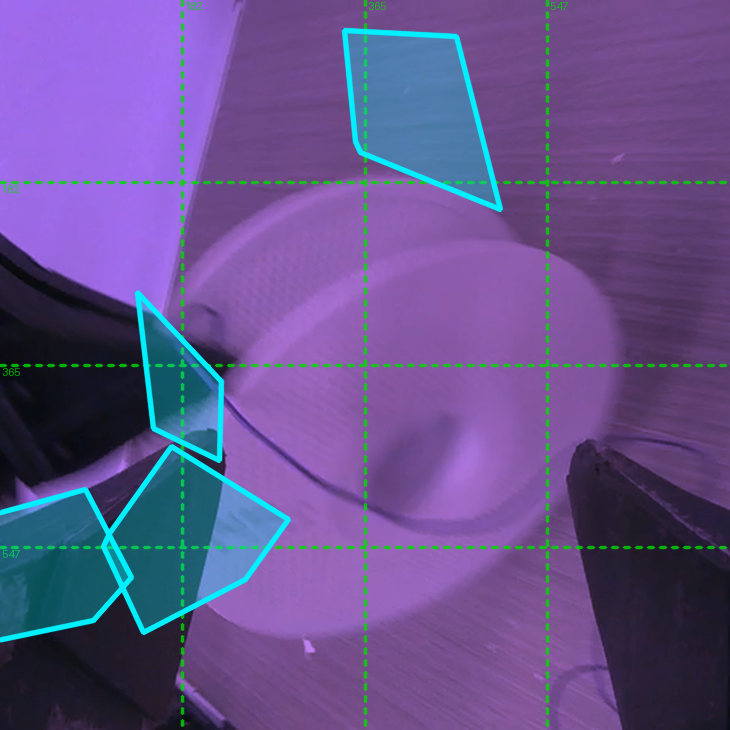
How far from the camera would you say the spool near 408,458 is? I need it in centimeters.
25.8 cm
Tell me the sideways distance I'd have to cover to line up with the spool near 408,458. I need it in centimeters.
0.4 cm to the right
